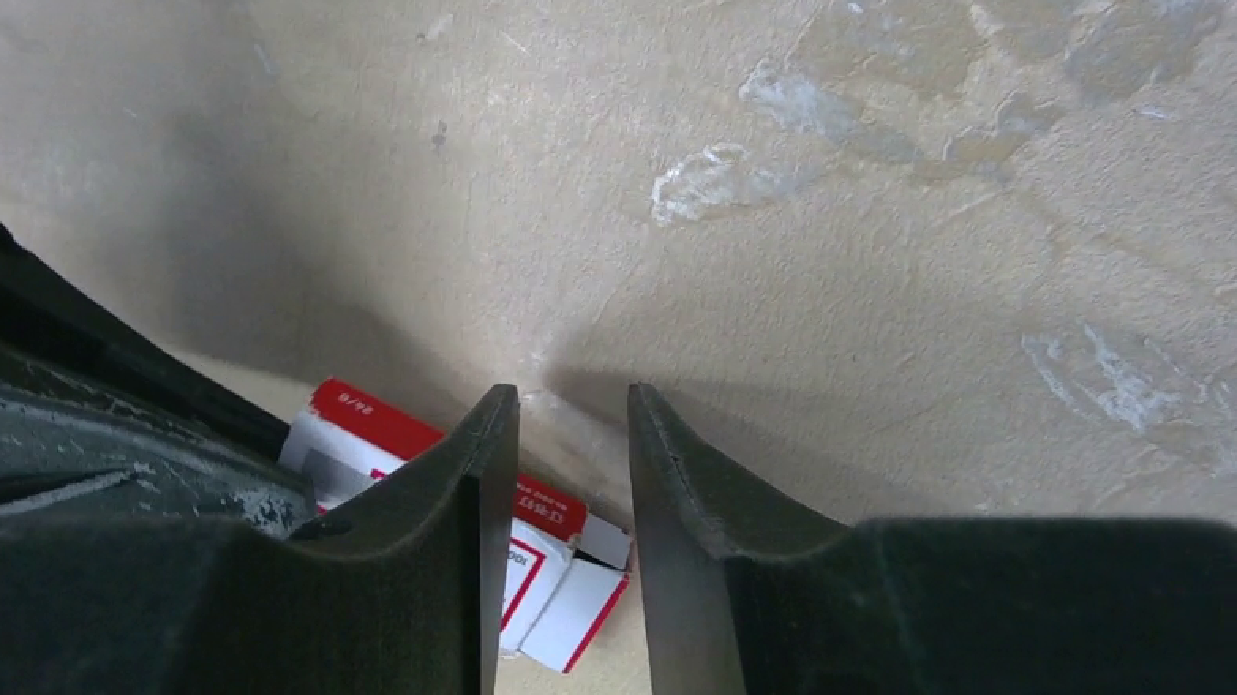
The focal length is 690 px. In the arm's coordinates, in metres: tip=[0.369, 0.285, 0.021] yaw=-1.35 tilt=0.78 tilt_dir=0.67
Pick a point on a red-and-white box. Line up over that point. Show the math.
Red-and-white box: at (356, 438)
Spot straight below the gripper: (588, 386)
Gap right in the picture: about -0.043 m
Gap up in the picture: about -0.008 m
Picture right, in the arm's axes = (cos(yaw), sin(yaw)) = (cos(-1.35), sin(-1.35)) = (0.219, -0.976)
Picture up, in the arm's axes = (-sin(yaw), cos(yaw)) = (0.976, 0.219)
Move = gap right * picture right + gap up * picture up = -0.043 * (0.219, -0.976) + (-0.008) * (0.976, 0.219) = (-0.017, 0.040) m
New position = tip + move = (0.369, 0.285) + (-0.017, 0.040) = (0.352, 0.325) m
Length of the move = sqrt((-0.017)^2 + 0.040^2) = 0.043 m
Lined up already (within 0.02 m)? 0.043 >= 0.02, so no
